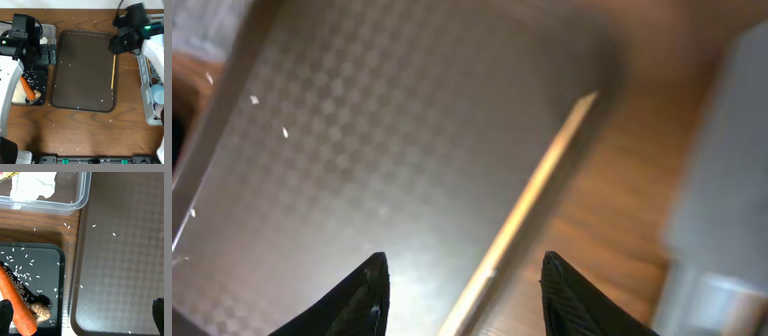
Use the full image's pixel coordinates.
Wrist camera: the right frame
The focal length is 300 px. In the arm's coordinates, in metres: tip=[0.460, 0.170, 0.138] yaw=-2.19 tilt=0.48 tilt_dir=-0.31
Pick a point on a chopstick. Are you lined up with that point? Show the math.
Chopstick: at (539, 182)
Where the gripper would land: (496, 215)
Error right in the image ≈ 0.034 m
Error up in the image ≈ 0.027 m
Image right, in the arm's axes = (cos(yaw), sin(yaw)) = (cos(-2.19), sin(-2.19)) = (-0.580, -0.814)
Image up, in the arm's axes = (-sin(yaw), cos(yaw)) = (0.814, -0.580)
Move = error right * image right + error up * image up = 0.034 * (-0.580, -0.814) + 0.027 * (0.814, -0.580) = (0.002, -0.043) m
New position = tip + move = (0.460, 0.170) + (0.002, -0.043) = (0.462, 0.127) m
Length of the move = sqrt(0.002^2 + (-0.043)^2) = 0.043 m
Lined up (within 0.02 m)? 0.043 >= 0.02, so no
